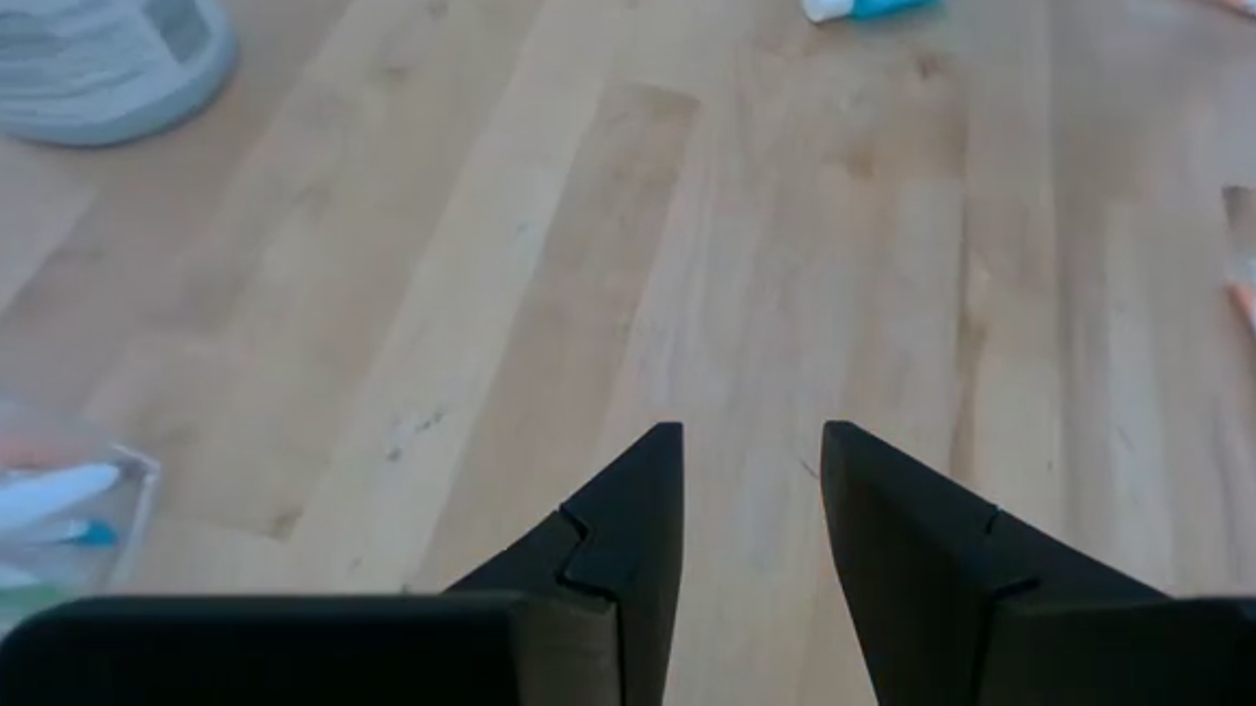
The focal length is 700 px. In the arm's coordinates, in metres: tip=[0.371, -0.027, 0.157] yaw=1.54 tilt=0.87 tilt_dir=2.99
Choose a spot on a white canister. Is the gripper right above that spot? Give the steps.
White canister: pixel (109, 31)
Where the gripper would land: (652, 597)
Offset right in the picture ≈ -0.218 m
Offset up in the picture ≈ 0.188 m
Picture right, in the arm's axes = (cos(yaw), sin(yaw)) = (cos(1.54), sin(1.54)) = (0.031, 1.000)
Picture up, in the arm's axes = (-sin(yaw), cos(yaw)) = (-1.000, 0.031)
Move = offset right × picture right + offset up × picture up = -0.218 × (0.031, 1.000) + 0.188 × (-1.000, 0.031) = (-0.195, -0.212) m
Goal = tip + move = (0.371, -0.027) + (-0.195, -0.212) = (0.176, -0.239) m
Length of the move = √((-0.195)² + (-0.212)²) = 0.288 m
Lined up (within 0.02 m)? 0.288 ≥ 0.02, so no
